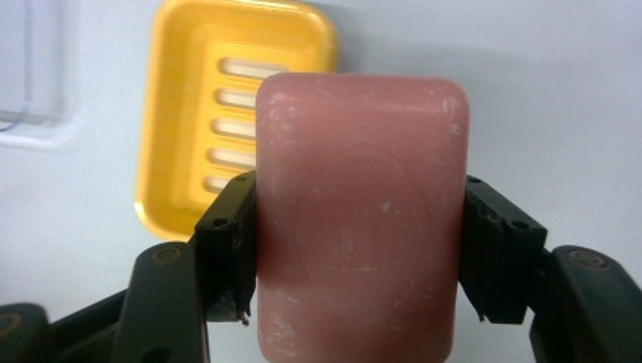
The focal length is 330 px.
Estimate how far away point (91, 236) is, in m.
0.224
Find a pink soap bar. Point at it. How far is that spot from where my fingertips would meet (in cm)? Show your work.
Where the fingertips would meet: pixel (346, 200), depth ≈ 11.2 cm
Pink soap bar: pixel (362, 135), depth ≈ 6.8 cm
Forward = object depth − fingertip depth = 6.8 − 11.2 = -4.4 cm
Right of the fingertips ≈ 0.0 cm
Down from the fingertips ≈ -1.6 cm
Total distance = √(forward² + right² + down²) = √((-4.4)² + 0.0² + (-1.6)²) = 4.7 cm
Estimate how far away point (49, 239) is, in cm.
22.8
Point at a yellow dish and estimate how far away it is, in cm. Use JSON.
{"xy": [226, 41], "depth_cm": 18.4}
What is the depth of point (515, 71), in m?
0.182
